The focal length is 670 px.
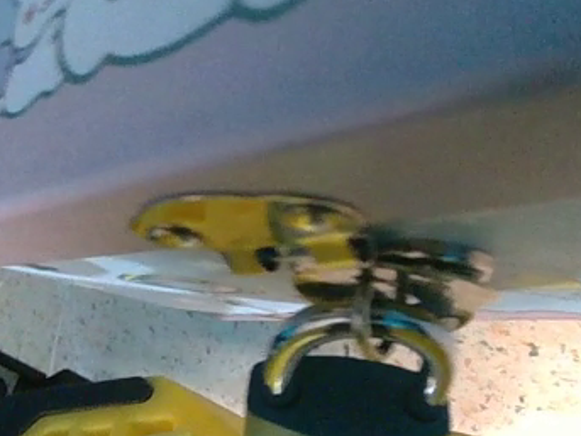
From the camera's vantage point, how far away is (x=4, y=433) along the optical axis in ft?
0.44

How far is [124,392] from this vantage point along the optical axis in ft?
0.42

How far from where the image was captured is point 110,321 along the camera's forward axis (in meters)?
0.29

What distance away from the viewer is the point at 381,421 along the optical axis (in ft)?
0.26

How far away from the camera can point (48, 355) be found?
0.34 metres

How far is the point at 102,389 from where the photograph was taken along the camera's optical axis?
5.15 inches

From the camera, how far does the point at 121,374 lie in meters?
0.29

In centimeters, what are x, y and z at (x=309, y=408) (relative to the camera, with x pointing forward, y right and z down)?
(8.1, 0.2, 2.3)

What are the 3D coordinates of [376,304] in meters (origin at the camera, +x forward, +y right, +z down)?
(0.082, 0.011, 0.011)

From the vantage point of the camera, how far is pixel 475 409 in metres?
0.18

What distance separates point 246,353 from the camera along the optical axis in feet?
0.77
